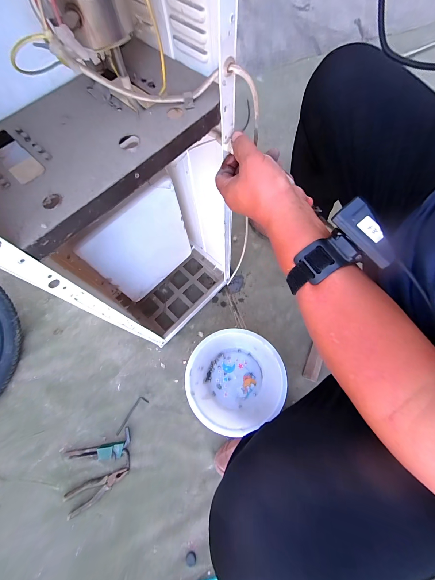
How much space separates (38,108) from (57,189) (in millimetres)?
125

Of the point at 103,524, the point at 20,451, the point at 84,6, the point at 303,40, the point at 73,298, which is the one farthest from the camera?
the point at 303,40

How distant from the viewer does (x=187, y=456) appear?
2.070ft

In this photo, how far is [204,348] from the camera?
65.1cm

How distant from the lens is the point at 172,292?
0.743 metres

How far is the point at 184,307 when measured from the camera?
29.73 inches

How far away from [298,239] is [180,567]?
806 millimetres

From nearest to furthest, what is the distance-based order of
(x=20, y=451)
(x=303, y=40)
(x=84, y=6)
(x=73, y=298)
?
(x=84, y=6) → (x=73, y=298) → (x=20, y=451) → (x=303, y=40)

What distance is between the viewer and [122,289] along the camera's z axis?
0.559m

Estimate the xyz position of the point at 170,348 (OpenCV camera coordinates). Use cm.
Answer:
(-14.2, 17.9, 71.7)

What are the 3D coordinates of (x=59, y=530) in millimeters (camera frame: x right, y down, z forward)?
(-379, 578, 567)

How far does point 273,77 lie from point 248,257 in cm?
90.0

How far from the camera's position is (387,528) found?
0.231m

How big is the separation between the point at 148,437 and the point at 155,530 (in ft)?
0.668

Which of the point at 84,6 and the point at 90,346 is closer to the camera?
the point at 84,6

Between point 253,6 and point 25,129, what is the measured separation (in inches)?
64.04

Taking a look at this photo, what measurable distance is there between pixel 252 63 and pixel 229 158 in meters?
1.110

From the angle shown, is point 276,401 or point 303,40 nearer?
point 276,401

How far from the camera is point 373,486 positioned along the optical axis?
25.5 cm

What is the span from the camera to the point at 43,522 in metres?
0.575

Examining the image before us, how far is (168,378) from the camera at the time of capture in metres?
0.693

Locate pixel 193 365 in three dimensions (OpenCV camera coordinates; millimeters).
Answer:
(-64, 206, 643)

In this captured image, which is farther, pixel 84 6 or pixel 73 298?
pixel 73 298
